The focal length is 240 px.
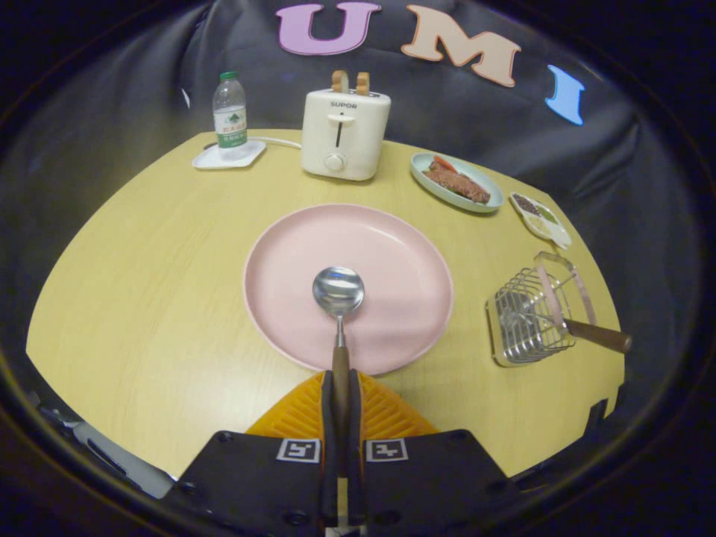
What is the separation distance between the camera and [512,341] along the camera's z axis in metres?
0.198

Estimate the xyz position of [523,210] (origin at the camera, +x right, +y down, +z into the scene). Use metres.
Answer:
(0.365, -0.150, 0.435)

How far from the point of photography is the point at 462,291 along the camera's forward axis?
0.277m

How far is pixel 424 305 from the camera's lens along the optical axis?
0.797ft

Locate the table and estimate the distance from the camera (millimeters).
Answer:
(146, 298), 194 millimeters

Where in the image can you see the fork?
[589, 332]

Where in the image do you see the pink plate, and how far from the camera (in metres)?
[280, 253], 0.256 metres

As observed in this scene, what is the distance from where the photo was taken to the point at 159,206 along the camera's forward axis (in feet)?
0.957

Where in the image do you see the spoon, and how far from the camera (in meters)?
(338, 313), 0.203 meters

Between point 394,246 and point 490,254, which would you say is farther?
point 490,254

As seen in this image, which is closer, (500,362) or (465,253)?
(500,362)

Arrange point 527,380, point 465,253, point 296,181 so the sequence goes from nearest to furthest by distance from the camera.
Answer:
point 527,380 < point 465,253 < point 296,181

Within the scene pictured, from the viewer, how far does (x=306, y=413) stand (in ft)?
0.289

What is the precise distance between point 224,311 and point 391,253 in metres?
0.199

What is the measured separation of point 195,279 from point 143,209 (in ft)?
0.764

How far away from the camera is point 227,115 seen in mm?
307

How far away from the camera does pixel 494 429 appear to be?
0.529 ft

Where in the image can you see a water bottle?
(230,115)

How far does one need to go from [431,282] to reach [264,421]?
0.225m

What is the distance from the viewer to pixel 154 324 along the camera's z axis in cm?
17.8

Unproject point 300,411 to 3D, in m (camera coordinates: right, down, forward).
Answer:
(-0.025, 0.074, 0.090)

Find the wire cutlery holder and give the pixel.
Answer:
[530,317]

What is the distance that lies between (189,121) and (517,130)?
1070mm
